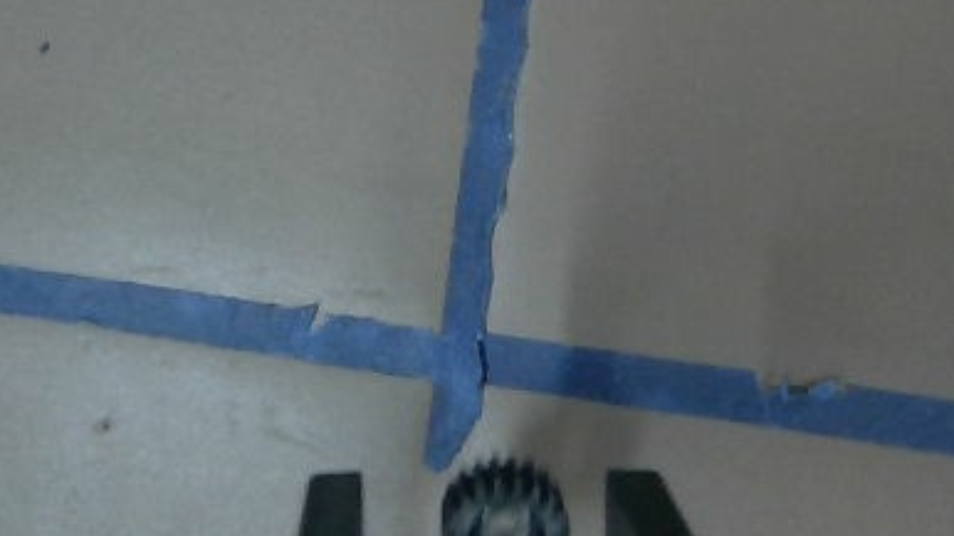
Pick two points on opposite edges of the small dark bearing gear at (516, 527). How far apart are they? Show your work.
True size ≈ 2.3 cm
Edge pixels: (443, 527), (567, 527)
Size in the image = 567 − 443 = 124 px
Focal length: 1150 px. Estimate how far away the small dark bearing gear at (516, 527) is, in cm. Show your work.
Distance = focal length × true size ÷ size in the image = 1150 × 2.3 ÷ 124 = 21.3 cm
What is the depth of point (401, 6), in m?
0.23
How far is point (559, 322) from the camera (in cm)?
22.0
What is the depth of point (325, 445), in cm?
22.6
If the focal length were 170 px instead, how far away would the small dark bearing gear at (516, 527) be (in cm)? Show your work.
Distance = focal length × true size ÷ size in the image = 170 × 2.3 ÷ 124 = 3.2 cm
